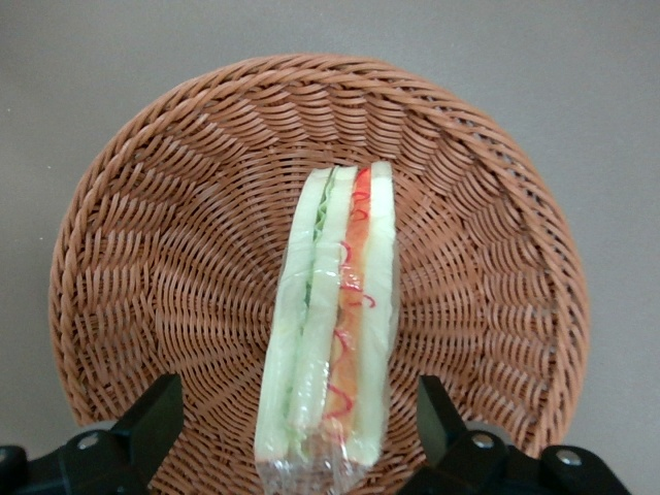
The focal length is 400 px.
1. In three-dimensional space, how far apart are the spot at pixel [66, 218] and the spot at pixel [109, 55] in centimeters?
~11.5 centimetres
2. Is the spot at pixel [66, 218] nearer to the camera than the spot at pixel [157, 441], or the other way round?
The spot at pixel [157, 441]
3. Check whether the spot at pixel [374, 418] lies at a greater depth than the spot at pixel [251, 270].
No
4. Give the 3D distance separating the spot at pixel [149, 409] and the spot at pixel [251, 270]. (in centimeters)
~14.0 centimetres
5. What's the depth of the spot at pixel [391, 62] in this frame in centimeters?
~24.3 centimetres
6. From this vantage point, how far off is the spot at pixel [149, 409] in centimeters?
~12.2 centimetres
